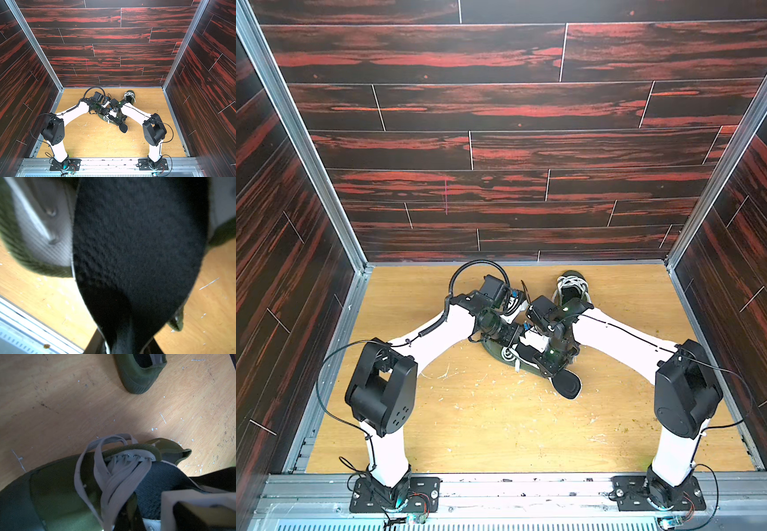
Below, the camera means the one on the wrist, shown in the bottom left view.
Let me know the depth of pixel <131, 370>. 0.167m
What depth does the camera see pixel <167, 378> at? 0.247m
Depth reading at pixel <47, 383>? 0.175m
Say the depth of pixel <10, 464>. 0.158m
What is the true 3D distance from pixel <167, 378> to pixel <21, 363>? 0.290m
